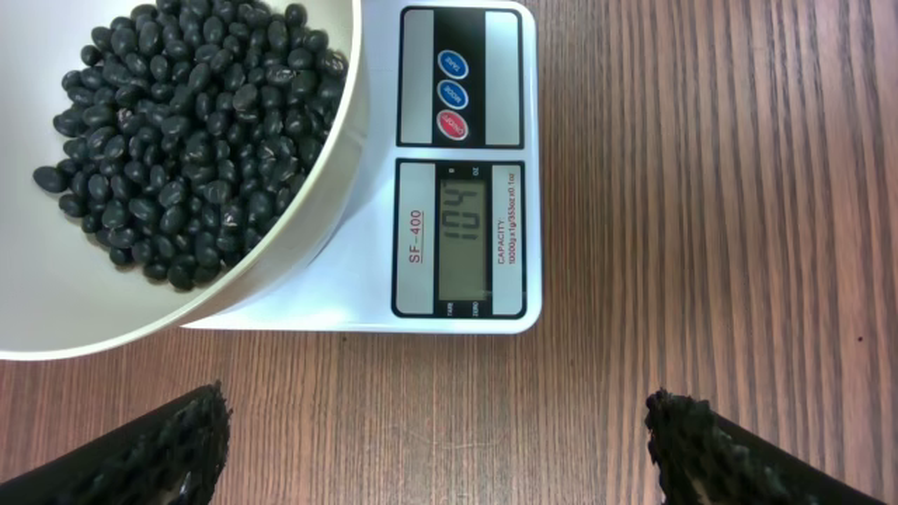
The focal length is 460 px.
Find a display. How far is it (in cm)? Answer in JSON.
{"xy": [463, 194], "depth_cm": 19.6}
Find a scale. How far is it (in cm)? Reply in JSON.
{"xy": [425, 267], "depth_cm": 19.1}
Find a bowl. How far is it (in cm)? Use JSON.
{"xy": [82, 306], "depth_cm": 15.8}
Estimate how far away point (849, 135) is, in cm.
20.5
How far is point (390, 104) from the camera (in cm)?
20.1
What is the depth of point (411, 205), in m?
0.20
